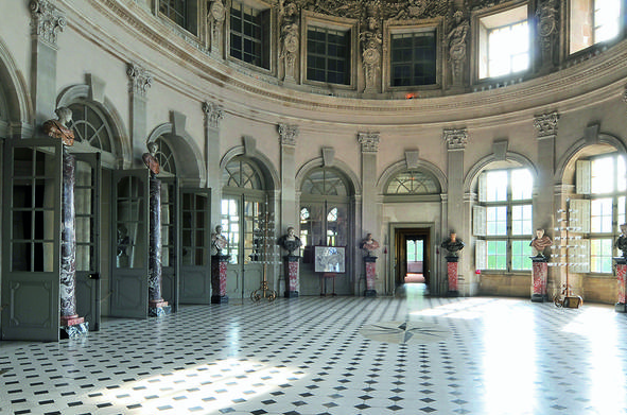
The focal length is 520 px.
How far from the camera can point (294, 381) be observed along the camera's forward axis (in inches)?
218

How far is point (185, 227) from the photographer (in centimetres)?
1251

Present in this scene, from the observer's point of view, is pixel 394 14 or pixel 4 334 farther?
pixel 394 14

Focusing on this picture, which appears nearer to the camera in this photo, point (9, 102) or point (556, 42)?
point (9, 102)

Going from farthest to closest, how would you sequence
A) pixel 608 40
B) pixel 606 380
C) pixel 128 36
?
1. pixel 608 40
2. pixel 128 36
3. pixel 606 380

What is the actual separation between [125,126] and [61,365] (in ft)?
18.8

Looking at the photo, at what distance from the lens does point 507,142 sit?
50.3 feet

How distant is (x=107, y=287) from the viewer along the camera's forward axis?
1034cm

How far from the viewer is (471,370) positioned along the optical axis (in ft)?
19.4

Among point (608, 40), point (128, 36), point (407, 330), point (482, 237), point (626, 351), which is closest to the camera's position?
point (626, 351)

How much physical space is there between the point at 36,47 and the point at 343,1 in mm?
10787

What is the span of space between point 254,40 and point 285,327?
31.1ft

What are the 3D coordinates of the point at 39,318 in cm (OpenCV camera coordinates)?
(-400, 164, 764)

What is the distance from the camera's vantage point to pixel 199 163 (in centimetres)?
1311

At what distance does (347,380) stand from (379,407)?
98 cm

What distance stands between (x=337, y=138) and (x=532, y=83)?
19.2ft

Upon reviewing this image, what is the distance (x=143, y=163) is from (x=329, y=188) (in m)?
6.88

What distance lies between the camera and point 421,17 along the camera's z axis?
1667 cm

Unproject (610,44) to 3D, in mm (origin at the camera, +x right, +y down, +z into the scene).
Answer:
(7379, -4036, 12795)

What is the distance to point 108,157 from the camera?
10428 mm

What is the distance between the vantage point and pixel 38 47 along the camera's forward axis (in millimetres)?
8189

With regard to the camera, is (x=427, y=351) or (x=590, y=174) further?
(x=590, y=174)

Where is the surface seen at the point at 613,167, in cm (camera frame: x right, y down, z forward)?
(805, -107, 1360)
